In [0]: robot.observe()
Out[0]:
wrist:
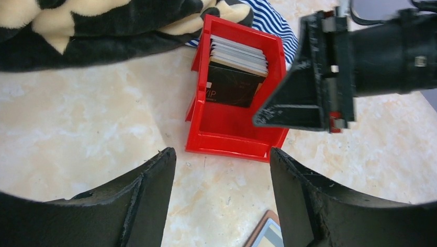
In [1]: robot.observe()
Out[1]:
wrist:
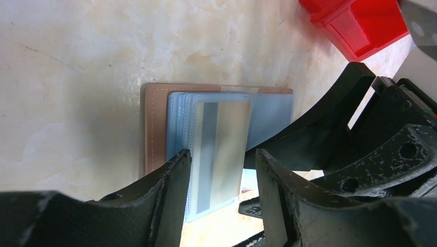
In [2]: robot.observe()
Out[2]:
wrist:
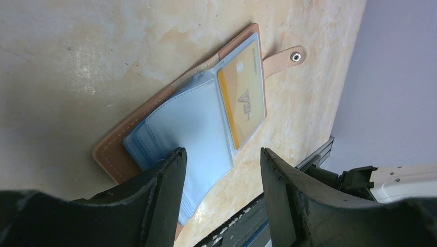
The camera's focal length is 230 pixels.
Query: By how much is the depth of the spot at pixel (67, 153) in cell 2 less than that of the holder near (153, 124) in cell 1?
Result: 3.9cm
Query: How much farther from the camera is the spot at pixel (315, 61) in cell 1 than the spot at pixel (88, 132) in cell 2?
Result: 15.4cm
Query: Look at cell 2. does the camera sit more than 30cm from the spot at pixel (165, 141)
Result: no
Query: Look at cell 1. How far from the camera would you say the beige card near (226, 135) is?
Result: 17.2cm
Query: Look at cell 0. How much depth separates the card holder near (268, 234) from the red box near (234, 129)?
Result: 5.8cm
